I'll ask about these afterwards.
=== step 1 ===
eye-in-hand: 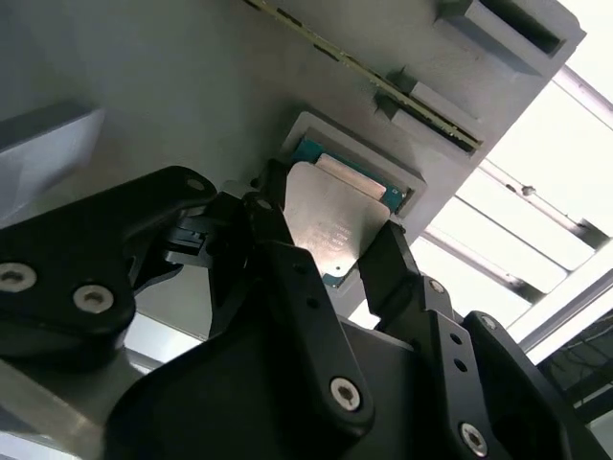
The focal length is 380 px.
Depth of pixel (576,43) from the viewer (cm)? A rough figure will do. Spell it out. eleven centimetres
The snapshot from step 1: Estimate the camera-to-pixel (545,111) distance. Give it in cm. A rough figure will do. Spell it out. fifteen centimetres
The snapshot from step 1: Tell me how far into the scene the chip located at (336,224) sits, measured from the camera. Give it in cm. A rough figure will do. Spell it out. fourteen centimetres
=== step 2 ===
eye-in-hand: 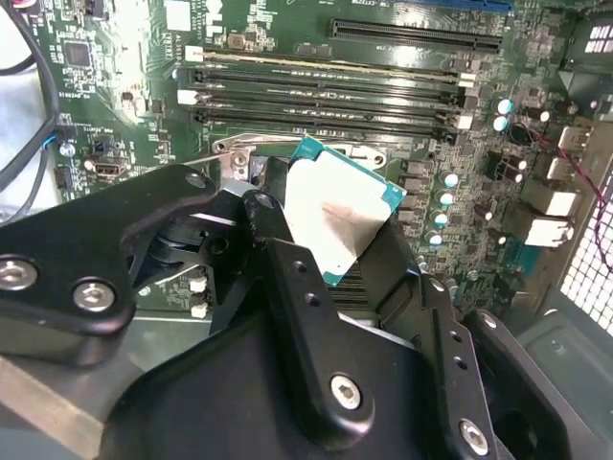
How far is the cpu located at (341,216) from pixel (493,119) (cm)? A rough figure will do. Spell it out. thirteen centimetres
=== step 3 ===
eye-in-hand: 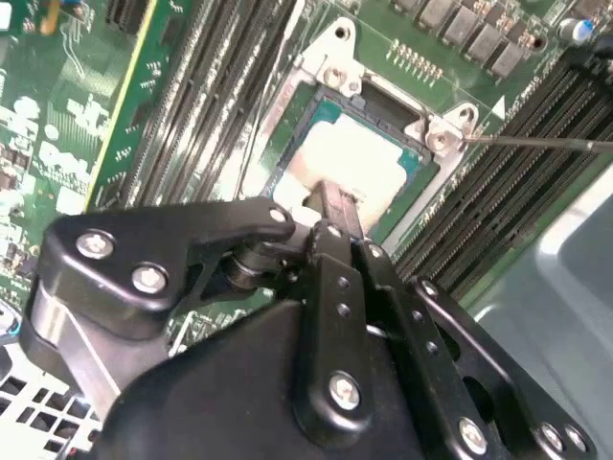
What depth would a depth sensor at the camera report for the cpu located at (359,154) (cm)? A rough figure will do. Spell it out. fifteen centimetres
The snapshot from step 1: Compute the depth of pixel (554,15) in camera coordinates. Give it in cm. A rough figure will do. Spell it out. eleven centimetres
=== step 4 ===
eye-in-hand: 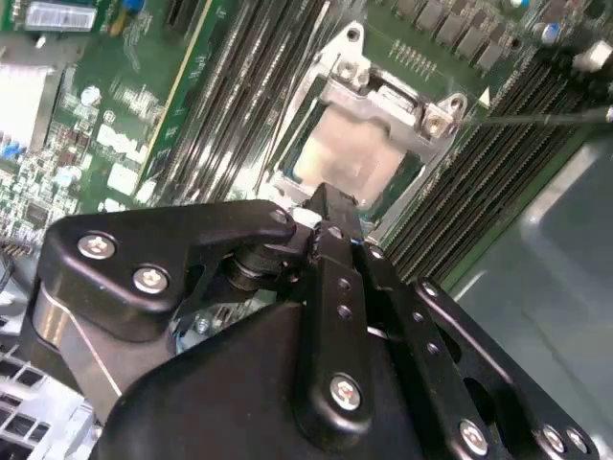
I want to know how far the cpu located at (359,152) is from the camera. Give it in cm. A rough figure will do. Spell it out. eighteen centimetres
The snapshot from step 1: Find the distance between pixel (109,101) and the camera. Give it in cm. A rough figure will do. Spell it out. fifteen centimetres
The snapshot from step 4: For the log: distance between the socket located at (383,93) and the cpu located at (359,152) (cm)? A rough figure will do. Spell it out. three centimetres
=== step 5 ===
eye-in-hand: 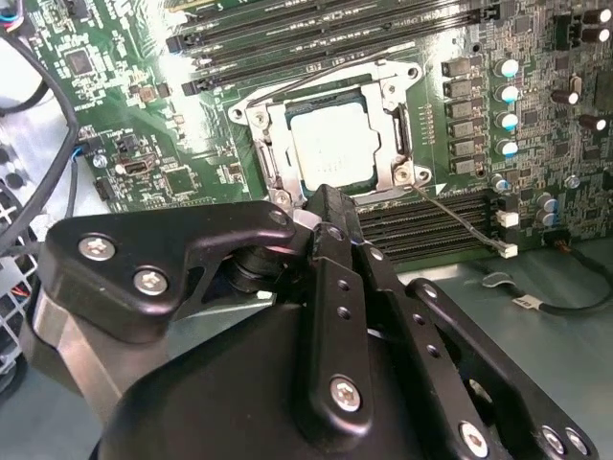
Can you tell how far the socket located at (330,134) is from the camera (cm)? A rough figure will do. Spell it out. twenty centimetres
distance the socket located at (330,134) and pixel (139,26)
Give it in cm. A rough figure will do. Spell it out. eleven centimetres
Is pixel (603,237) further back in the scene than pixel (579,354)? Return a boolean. true
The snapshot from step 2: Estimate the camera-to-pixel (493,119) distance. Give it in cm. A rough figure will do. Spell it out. twenty-two centimetres
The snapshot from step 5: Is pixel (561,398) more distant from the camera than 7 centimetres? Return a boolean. true
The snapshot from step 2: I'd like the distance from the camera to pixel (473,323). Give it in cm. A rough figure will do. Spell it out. eleven centimetres
